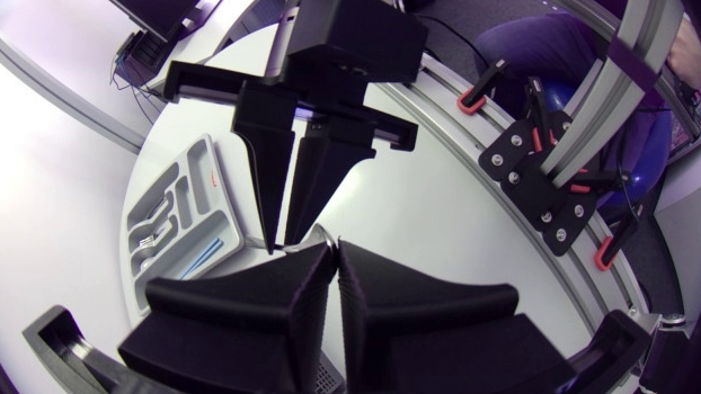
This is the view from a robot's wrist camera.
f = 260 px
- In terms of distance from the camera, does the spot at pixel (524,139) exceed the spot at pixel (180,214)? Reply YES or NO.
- NO
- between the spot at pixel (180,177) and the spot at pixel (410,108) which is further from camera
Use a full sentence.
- Seen from the camera, of the spot at pixel (180,177) and the spot at pixel (410,108) the further one is the spot at pixel (180,177).
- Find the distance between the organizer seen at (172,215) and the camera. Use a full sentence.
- The estimated depth of the organizer seen at (172,215) from the camera is 16.7 inches.
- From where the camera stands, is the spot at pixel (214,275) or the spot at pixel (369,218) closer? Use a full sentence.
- For the spot at pixel (214,275) versus the spot at pixel (369,218), closer to the camera is the spot at pixel (369,218).
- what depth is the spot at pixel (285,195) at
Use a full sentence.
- The distance between the lens and the spot at pixel (285,195) is 15.7 inches.
